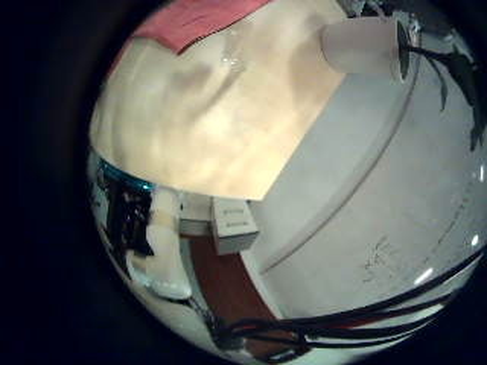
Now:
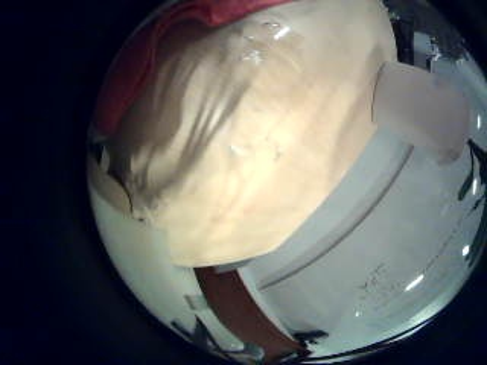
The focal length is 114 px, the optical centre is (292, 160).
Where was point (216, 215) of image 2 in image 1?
[208, 103]
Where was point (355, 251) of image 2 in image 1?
[354, 222]
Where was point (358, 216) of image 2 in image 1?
[355, 183]
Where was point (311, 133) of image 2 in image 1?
[266, 58]
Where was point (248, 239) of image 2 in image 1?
[230, 152]
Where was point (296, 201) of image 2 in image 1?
[267, 116]
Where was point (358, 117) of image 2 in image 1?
[309, 57]
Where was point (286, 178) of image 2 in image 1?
[254, 86]
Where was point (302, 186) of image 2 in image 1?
[269, 100]
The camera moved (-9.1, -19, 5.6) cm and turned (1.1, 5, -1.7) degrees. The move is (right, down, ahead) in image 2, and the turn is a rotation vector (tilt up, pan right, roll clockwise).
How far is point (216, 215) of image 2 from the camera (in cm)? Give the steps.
Match in image 1: (208, 103)
Lens distortion: too large to triangulate
Depth ~ 11.8 cm
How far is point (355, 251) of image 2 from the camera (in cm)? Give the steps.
Match in image 1: (354, 222)
Lens distortion: too large to triangulate
Depth ~ 54.3 cm
